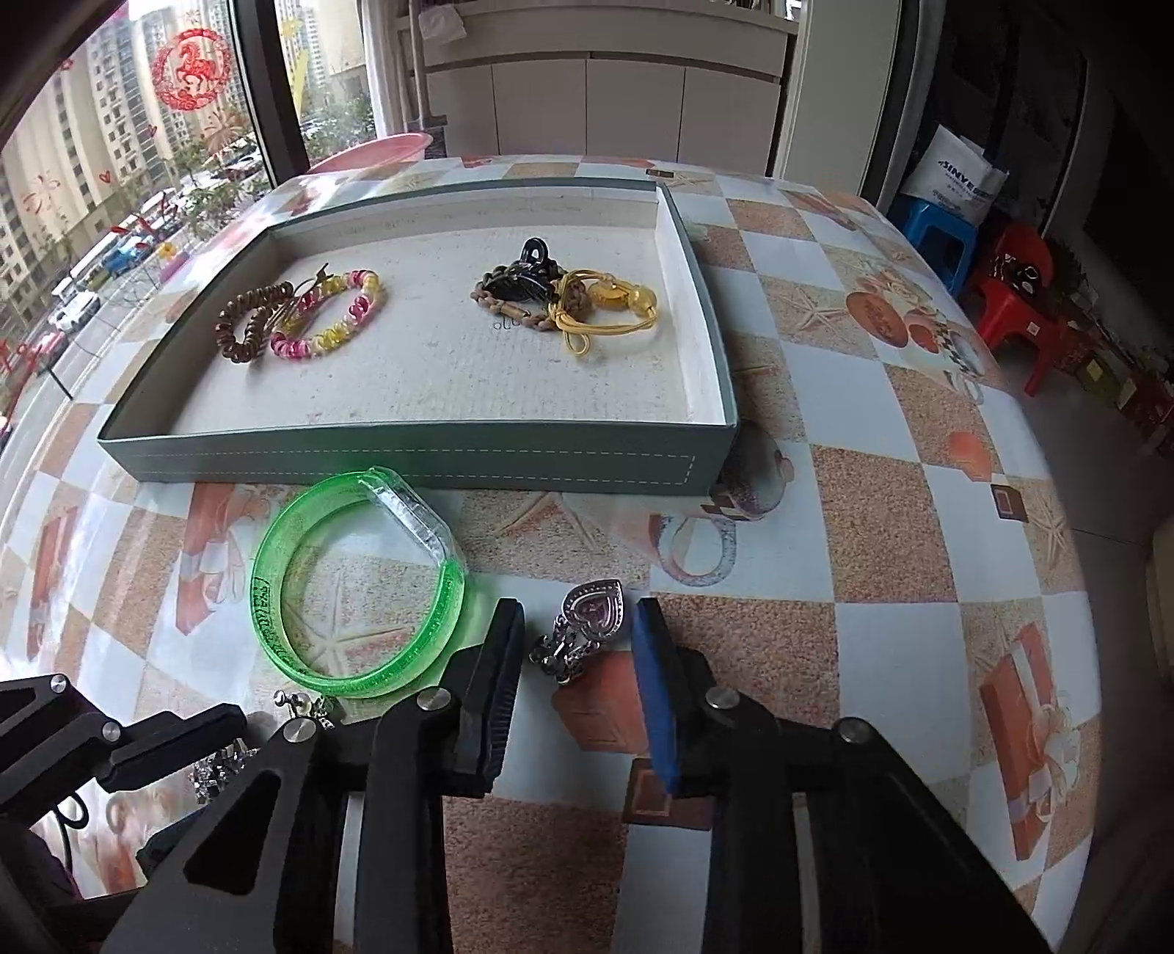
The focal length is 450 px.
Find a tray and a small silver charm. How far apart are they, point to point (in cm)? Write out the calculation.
Tray: at (446, 395), depth: about 17.0 cm
Small silver charm: at (588, 621), depth: about 12.3 cm
Offset across the image: about 9.3 cm
Depth offset = 17.0 - 12.3 = 4.7 cm
Distance = sqrt(offset across the image^2 + depth offset^2) = sqrt(9.3^2 + 4.7^2) = 10.4 cm
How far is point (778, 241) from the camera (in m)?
0.256
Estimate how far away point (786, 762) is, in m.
0.064
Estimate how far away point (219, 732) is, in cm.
9.4
